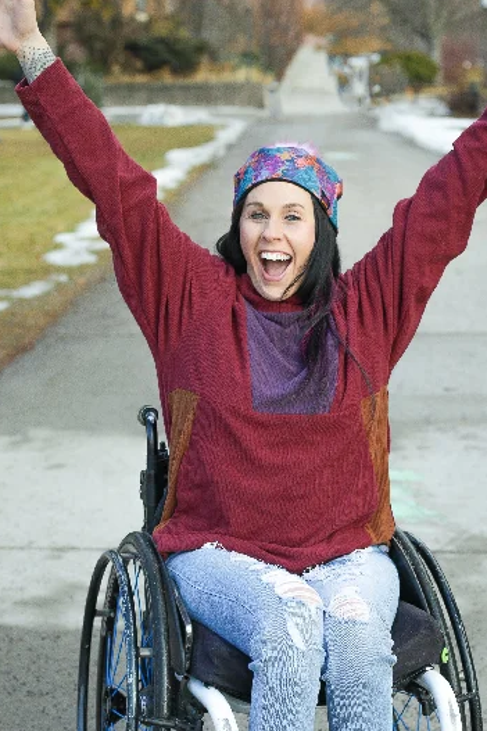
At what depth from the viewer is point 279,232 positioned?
2.92 metres

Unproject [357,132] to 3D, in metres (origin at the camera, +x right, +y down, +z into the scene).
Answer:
(2.11, -4.31, 26.57)

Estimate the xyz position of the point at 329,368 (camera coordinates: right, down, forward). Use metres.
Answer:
(0.17, 0.01, 2.84)

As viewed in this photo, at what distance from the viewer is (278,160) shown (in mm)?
2952

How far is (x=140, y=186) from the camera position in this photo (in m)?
2.95

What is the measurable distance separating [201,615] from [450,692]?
0.49m

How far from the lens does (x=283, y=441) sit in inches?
110

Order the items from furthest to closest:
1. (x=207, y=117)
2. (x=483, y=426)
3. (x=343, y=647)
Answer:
(x=207, y=117) > (x=483, y=426) > (x=343, y=647)

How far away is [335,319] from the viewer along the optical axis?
2.90 meters

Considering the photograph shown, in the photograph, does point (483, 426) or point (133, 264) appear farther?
point (483, 426)

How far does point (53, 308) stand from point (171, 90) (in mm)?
34484

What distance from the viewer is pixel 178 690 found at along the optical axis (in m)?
2.58

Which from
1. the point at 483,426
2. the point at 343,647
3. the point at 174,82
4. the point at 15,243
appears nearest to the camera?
the point at 343,647

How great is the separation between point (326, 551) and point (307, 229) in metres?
0.67

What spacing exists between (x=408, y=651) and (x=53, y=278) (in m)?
7.85

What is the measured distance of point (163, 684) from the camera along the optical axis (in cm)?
247

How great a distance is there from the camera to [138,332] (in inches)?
330

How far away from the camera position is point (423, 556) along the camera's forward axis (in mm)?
2895

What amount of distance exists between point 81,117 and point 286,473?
0.82 m

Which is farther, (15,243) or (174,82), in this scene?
(174,82)

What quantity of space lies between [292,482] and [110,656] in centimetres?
59

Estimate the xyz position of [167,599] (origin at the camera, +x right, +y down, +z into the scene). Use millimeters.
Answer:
(-140, 430, 2619)

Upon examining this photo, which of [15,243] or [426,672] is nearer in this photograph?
[426,672]
